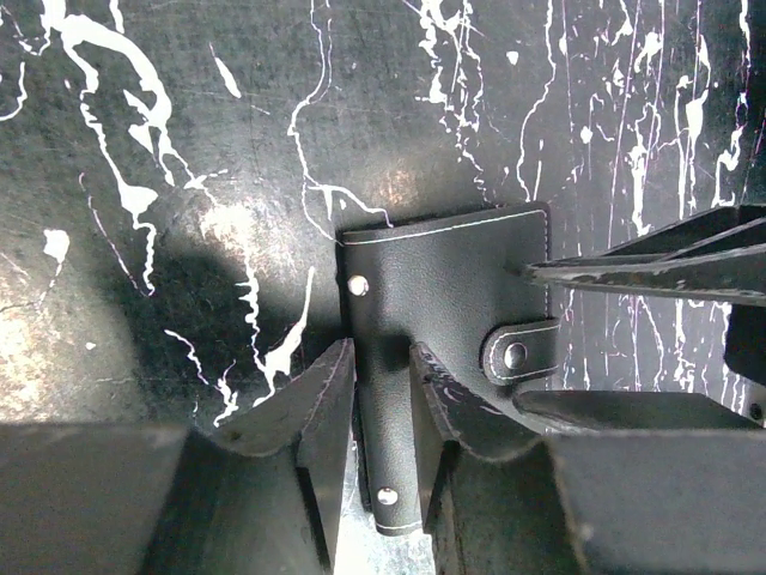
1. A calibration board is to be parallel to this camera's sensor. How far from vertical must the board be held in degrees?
60 deg
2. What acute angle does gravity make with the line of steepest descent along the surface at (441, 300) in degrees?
85 deg
